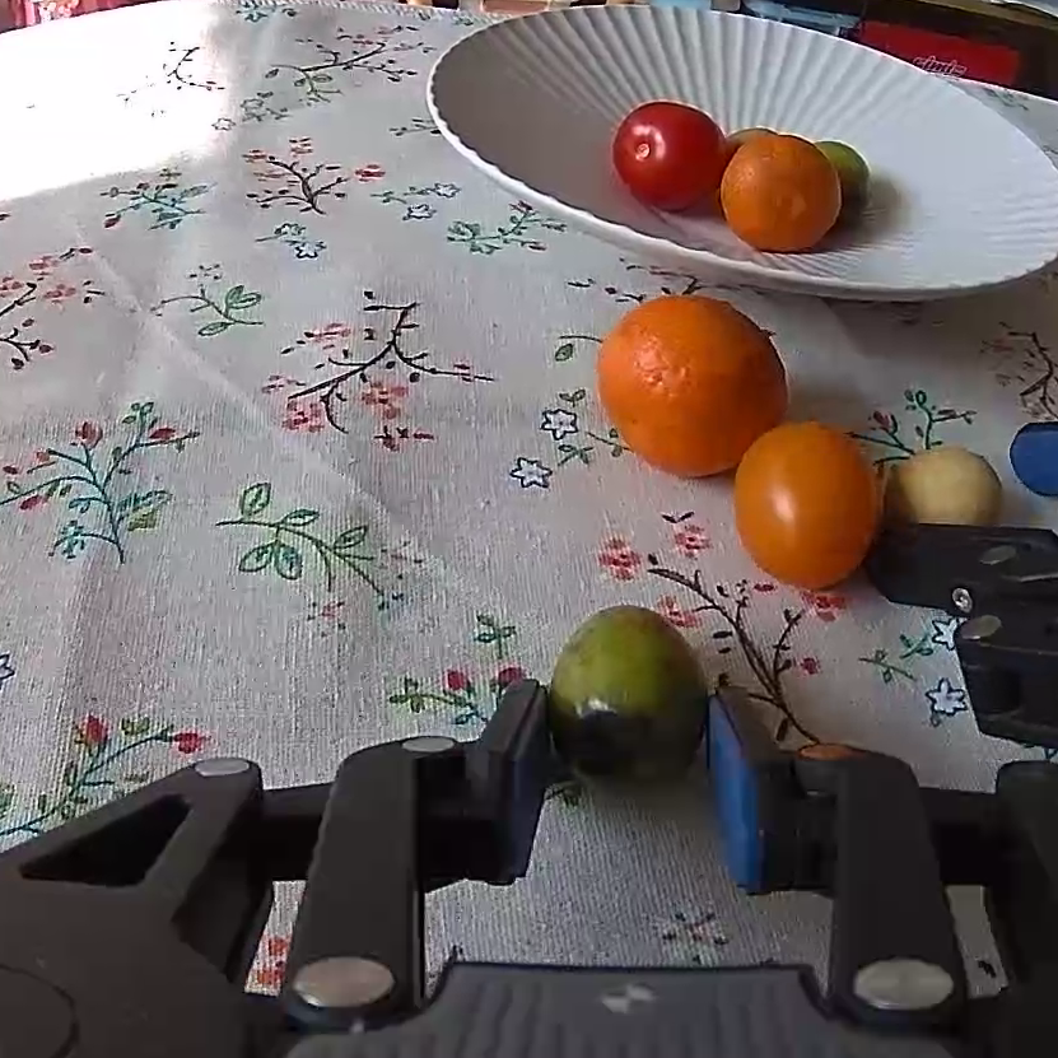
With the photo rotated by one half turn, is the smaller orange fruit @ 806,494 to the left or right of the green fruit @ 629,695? left
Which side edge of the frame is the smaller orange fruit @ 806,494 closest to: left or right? right
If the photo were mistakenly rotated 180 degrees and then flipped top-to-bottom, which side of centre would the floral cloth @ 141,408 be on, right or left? right
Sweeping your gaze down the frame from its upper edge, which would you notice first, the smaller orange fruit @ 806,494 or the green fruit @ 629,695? the smaller orange fruit
